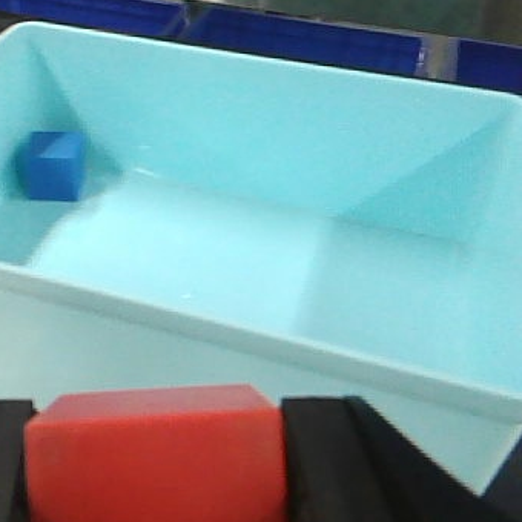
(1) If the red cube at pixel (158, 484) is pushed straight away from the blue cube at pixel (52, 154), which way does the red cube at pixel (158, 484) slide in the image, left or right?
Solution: right
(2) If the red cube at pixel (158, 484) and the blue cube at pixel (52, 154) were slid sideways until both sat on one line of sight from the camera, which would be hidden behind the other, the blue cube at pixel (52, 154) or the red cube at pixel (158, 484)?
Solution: the blue cube
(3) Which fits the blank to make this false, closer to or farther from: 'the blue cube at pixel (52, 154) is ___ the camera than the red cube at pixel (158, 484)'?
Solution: closer to
